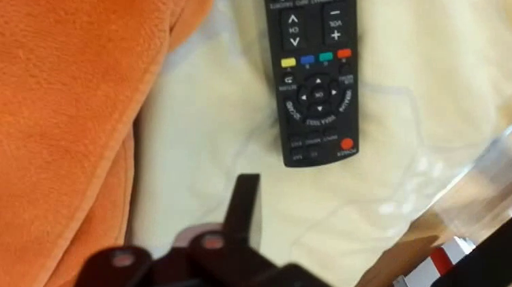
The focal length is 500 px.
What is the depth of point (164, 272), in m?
0.112
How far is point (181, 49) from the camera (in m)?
0.275
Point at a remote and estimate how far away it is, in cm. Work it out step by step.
Location: (312, 38)
Endpoints: (267, 28), (357, 27)
Span in pixels = √((357 - 267)² + (28 - 27)²) = 90 px
Real span ≈ 5.1 cm
Distance = focal length · real span / span in pixels = 500 · 5.1 / 90 = 28.3 cm
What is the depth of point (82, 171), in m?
0.259
